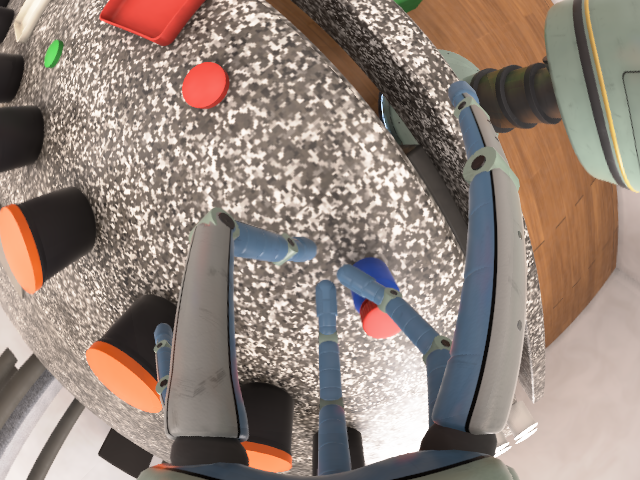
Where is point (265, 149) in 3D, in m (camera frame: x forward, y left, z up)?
(0.202, 0.048, 0.079)

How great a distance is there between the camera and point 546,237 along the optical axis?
3.516 feet

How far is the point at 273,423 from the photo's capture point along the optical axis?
0.250 metres

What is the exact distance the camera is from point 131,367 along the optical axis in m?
0.156

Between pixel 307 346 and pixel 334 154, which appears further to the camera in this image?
pixel 307 346

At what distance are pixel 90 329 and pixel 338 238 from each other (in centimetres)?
47.7

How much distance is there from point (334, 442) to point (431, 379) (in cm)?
5.5

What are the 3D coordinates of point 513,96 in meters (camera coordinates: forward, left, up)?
(0.309, -0.369, 0.273)

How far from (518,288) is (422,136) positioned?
0.366 meters

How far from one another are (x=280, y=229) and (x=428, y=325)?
6.13 inches

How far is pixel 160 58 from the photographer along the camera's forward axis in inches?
6.39

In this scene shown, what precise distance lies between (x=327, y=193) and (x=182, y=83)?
17.9 centimetres

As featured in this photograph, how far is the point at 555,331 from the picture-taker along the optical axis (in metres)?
1.402

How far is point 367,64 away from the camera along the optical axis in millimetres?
298

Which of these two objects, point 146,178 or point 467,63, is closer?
point 146,178

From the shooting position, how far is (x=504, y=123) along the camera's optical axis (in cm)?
38.8

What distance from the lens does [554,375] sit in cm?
122.4

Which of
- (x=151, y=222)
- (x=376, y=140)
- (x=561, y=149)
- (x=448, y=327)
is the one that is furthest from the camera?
(x=561, y=149)

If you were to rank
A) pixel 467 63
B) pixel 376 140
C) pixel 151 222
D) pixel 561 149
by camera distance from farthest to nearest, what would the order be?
pixel 561 149, pixel 467 63, pixel 151 222, pixel 376 140

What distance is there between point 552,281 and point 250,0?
2095 mm

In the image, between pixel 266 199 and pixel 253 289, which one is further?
pixel 253 289

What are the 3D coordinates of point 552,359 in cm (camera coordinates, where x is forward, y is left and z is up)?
(134.5, -213.8, -109.9)

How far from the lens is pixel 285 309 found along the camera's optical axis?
26.2 cm
